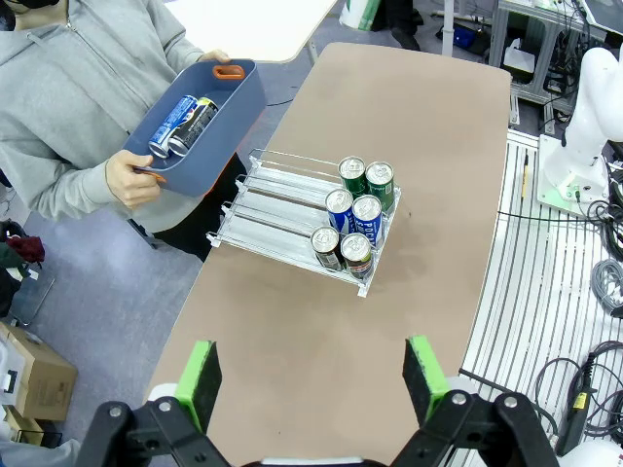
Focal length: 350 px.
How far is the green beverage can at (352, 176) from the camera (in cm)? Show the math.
Physical size ≈ 4.3 cm
Opposite edges: (341, 178), (365, 175)
Size in the image = √((365 − 341)² + (178 − 175)²) = 24 px
Depth = focal length × physical size ÷ size in the image = 350 × 4.3 ÷ 24 = 62.7 cm
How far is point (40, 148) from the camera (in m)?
0.526
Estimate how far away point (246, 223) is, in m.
0.804
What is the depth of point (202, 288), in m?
0.764
